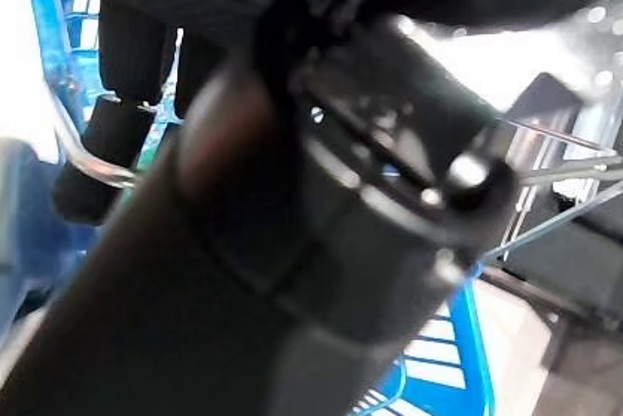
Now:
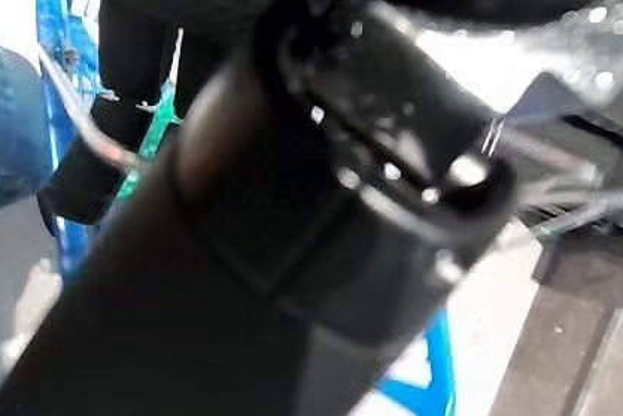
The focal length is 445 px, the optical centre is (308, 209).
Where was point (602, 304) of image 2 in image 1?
[612, 398]
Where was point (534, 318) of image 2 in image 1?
[543, 408]
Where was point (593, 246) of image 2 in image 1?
[602, 335]
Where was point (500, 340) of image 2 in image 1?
out of view
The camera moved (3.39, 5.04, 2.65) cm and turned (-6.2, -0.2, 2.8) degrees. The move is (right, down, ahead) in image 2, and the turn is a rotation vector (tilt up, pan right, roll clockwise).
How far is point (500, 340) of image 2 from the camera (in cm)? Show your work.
Match in image 1: out of view, so can't triangulate
Depth ≈ 81.0 cm
